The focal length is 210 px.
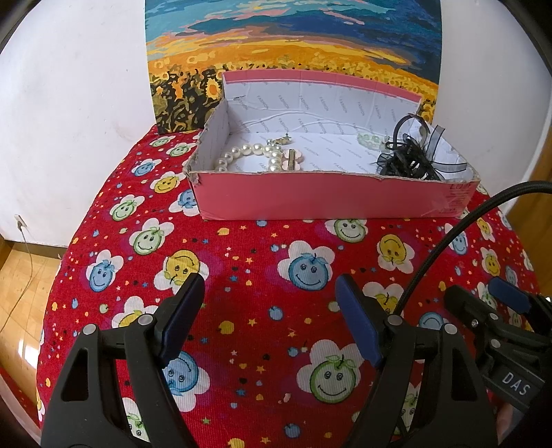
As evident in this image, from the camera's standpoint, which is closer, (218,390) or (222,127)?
(218,390)

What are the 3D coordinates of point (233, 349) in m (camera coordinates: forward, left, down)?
(0.104, 0.021, 0.074)

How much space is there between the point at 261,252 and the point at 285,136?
0.159m

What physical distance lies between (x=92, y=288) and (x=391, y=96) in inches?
15.41

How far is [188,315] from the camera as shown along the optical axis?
0.087 m

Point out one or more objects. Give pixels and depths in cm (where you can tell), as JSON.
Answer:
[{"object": "sunflower painting", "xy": [293, 45], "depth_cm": 22.3}, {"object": "black cable", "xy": [449, 238]}, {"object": "pink box", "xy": [321, 196], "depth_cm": 14.7}, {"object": "white wall", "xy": [72, 114]}, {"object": "pearl bracelet", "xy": [252, 155]}, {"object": "pale bead bracelet", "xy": [371, 140]}]

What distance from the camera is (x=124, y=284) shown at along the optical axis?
0.127 meters

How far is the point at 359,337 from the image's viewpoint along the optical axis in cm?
7.6

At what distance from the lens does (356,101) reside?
236mm

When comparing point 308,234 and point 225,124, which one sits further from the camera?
point 225,124

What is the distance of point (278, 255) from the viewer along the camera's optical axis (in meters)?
0.148

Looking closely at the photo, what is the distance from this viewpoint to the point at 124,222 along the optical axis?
0.547 feet

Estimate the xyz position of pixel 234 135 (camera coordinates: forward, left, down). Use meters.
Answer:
(0.272, 0.048, -0.116)

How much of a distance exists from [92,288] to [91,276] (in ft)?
0.039

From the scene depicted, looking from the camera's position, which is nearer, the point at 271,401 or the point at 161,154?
the point at 271,401

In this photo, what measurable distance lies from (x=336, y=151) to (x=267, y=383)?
9.50 inches

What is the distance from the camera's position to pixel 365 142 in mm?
258

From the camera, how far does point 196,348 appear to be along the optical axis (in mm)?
103
